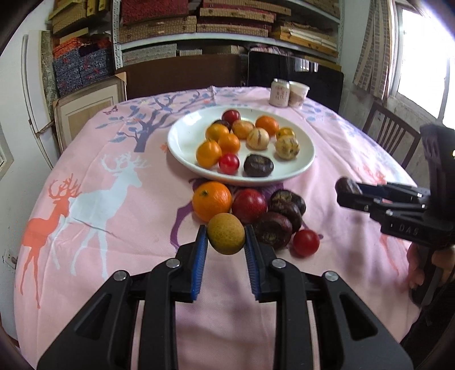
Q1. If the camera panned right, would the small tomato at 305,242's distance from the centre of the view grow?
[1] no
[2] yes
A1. [1]

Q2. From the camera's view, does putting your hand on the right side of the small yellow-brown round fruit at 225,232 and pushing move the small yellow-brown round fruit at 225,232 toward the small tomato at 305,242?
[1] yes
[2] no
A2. [2]

